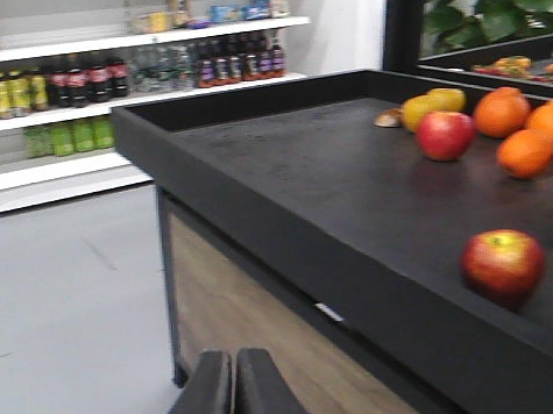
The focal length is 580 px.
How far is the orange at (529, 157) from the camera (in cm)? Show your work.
Real span ≈ 7.4 cm
Edges: (510, 136), (542, 171)
Apparent span = √((542 − 510)² + (171 − 136)²) = 47 px
Distance = focal length × real span / apparent span = 580 × 7.4 / 47 = 91.3 cm
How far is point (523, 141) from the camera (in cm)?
90.9
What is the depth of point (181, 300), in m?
1.384
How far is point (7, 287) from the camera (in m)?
2.150
